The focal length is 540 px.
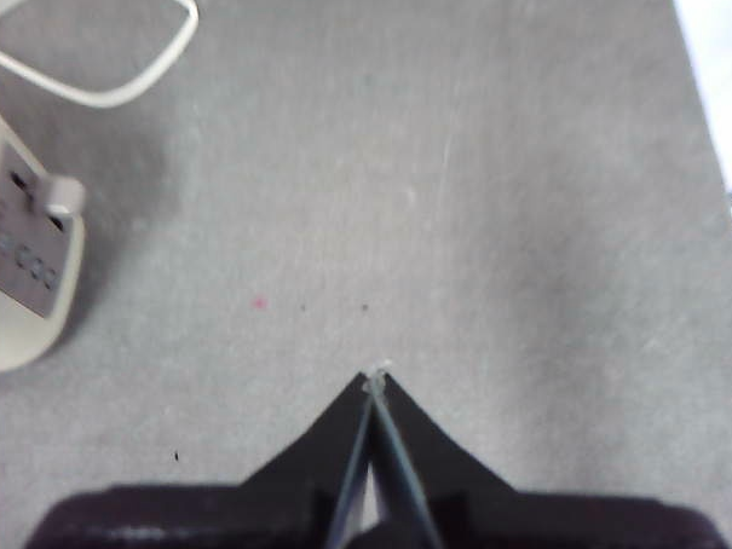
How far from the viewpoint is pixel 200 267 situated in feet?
1.529

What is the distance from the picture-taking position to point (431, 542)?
72mm

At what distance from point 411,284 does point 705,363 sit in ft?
0.905

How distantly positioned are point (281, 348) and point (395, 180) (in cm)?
19.0

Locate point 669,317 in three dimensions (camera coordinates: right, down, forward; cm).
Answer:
(28.0, 4.0, 49.7)

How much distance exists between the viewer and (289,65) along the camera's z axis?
1.786 ft

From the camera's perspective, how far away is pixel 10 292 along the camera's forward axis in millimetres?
343

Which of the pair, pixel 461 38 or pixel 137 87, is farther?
pixel 461 38

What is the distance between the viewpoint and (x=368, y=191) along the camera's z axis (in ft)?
1.665

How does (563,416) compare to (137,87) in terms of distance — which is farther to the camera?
(137,87)

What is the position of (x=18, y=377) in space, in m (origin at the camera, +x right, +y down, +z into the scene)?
(-0.262, 0.078, 0.421)

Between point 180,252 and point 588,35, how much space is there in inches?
19.33

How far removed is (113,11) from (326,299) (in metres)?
0.358

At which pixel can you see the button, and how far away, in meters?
[61, 192], 0.343 meters

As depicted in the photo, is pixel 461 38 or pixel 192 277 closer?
pixel 192 277

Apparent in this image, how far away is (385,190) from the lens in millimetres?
510

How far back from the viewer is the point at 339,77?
546 millimetres

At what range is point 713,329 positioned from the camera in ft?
1.635
